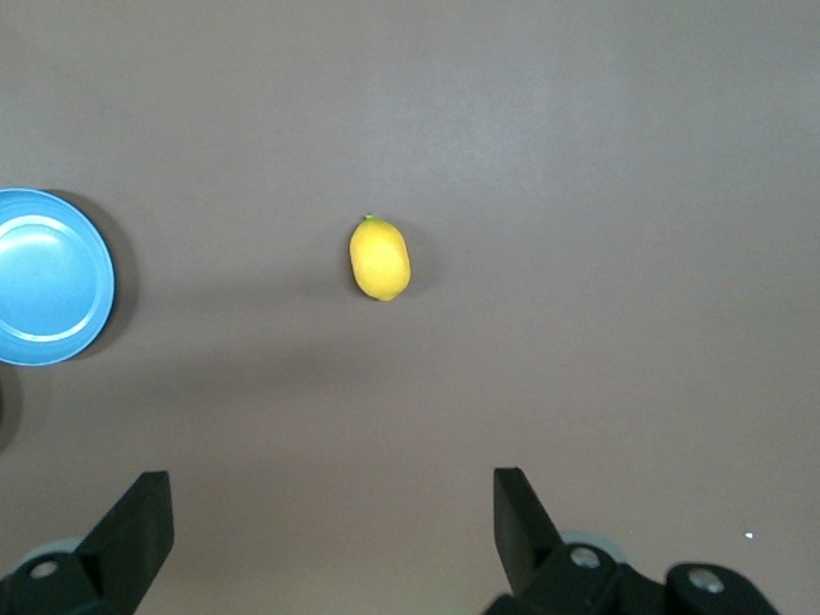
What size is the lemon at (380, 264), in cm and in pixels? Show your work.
True size ≈ 8.9 cm
Opposite edges: (371, 215), (388, 300)
Size in pixels = √((388 - 371)² + (300 - 215)²) = 87 px
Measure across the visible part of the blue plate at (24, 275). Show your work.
True size ≈ 19.7 cm
Opposite edges: (24, 189), (24, 364)
Size in pixels = 364 - 189 = 175 px
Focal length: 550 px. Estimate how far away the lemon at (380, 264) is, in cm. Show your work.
Depth = focal length · true size / size in pixels = 550 · 8.9 / 87 = 56.3 cm
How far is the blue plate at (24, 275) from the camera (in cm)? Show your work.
Depth = focal length · true size / size in pixels = 550 · 19.7 / 175 = 61.9 cm
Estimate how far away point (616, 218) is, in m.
0.601
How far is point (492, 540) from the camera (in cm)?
65.3
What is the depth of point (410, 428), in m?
0.637
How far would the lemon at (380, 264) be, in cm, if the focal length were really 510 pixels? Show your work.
Depth = focal length · true size / size in pixels = 510 · 8.9 / 87 = 52.2 cm
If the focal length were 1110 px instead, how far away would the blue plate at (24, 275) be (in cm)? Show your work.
Depth = focal length · true size / size in pixels = 1110 · 19.7 / 175 = 125.0 cm
